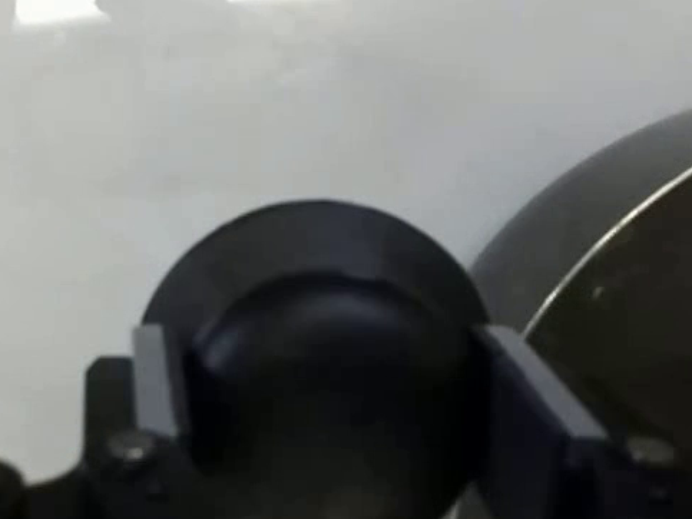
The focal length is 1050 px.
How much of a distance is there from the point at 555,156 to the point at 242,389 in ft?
0.832

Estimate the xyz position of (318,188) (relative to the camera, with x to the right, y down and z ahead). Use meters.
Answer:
(-0.010, -0.025, 0.378)

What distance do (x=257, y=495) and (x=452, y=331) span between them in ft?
0.124

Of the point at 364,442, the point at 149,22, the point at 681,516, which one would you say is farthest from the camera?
the point at 149,22

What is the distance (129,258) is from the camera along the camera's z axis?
374mm

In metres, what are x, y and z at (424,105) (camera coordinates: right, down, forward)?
(0.026, -0.053, 0.378)

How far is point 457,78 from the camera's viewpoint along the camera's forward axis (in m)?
0.378

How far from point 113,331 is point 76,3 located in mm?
119

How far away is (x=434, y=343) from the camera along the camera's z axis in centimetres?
15.9

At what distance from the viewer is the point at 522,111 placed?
38.2 cm

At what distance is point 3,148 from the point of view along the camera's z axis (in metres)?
0.364

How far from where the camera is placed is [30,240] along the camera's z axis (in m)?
0.369

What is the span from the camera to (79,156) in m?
0.368

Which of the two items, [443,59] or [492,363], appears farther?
[443,59]

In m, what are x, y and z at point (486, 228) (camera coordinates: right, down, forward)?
(0.047, -0.011, 0.386)

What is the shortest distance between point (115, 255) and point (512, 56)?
0.153 meters

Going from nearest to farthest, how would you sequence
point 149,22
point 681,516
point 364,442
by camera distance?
point 681,516 → point 364,442 → point 149,22

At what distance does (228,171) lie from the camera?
37.4cm

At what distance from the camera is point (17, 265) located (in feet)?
1.215

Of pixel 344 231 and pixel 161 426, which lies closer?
pixel 161 426

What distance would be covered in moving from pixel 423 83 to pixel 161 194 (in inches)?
3.87

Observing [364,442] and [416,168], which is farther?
[416,168]
